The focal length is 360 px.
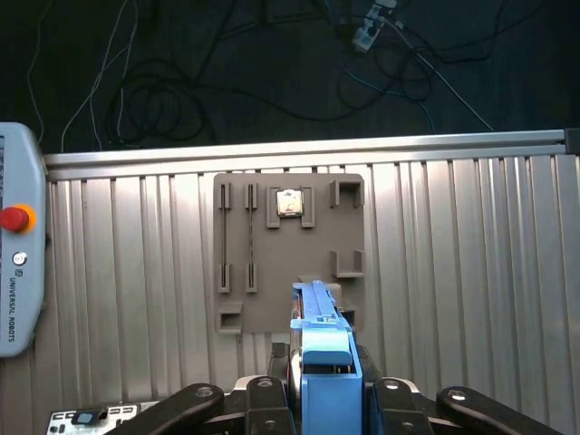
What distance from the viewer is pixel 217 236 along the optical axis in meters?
0.487

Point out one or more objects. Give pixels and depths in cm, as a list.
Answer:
- disk [321, 327]: 13.4 cm
- table [472, 272]: 51.6 cm
- grey fixture plate [272, 262]: 49.0 cm

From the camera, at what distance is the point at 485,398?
0.104 meters

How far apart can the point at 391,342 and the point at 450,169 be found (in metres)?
0.264

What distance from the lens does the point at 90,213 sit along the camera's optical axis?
48.9 cm

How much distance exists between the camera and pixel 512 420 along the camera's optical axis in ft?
0.313

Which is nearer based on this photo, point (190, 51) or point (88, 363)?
point (88, 363)

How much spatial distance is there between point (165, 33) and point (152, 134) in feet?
1.236

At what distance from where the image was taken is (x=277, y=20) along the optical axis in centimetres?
132.4

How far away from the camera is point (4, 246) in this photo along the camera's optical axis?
0.444m

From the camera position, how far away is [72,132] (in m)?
1.276

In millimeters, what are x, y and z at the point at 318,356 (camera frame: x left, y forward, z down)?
(-9, 118, 45)

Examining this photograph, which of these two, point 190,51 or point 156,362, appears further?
point 190,51

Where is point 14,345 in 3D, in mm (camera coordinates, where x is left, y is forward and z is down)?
(345, 443, 155)

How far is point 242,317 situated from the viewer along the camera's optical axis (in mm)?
479

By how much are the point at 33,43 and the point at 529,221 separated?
1.626 meters

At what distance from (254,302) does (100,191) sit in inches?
10.26

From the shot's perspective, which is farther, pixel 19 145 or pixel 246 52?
pixel 246 52
